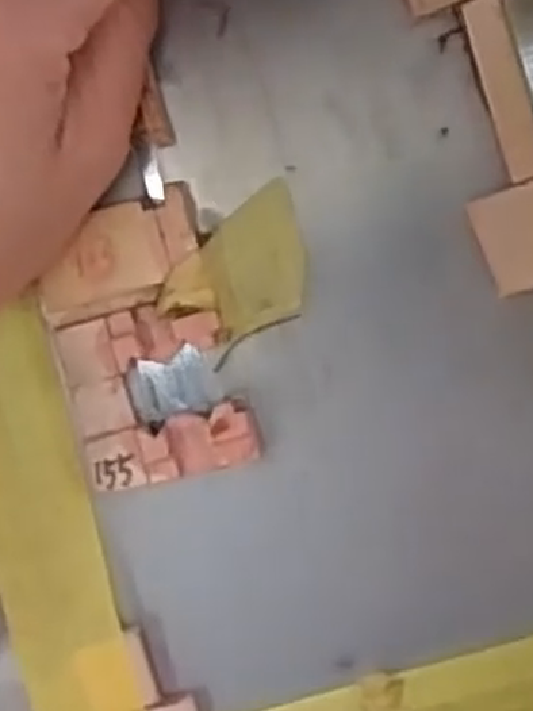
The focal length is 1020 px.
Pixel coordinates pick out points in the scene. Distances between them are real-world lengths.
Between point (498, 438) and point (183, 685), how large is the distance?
0.286 feet

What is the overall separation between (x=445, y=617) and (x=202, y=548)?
5.5 centimetres

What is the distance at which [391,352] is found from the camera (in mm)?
221

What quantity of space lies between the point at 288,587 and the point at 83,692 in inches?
1.93

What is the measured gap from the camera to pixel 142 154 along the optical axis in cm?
22.0

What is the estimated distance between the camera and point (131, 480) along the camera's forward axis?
0.222m

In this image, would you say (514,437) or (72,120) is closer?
(72,120)

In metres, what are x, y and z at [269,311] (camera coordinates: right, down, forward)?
(0.001, -0.009, 0.218)

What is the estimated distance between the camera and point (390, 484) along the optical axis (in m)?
0.225

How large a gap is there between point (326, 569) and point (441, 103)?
0.103 m

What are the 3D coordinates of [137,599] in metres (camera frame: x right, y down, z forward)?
(-0.028, 0.053, 0.230)

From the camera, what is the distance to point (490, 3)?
205mm

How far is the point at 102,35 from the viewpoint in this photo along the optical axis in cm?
18.9

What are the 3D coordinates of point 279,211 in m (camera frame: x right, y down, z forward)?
(0.003, -0.031, 0.216)

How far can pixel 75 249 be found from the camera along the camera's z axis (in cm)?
21.6

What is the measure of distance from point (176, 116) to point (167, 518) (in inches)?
3.41

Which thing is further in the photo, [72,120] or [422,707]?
[422,707]

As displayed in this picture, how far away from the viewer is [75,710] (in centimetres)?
22.9

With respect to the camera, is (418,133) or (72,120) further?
(418,133)

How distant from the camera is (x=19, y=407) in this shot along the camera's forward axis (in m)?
0.223

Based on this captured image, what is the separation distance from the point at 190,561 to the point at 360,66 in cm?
11.3
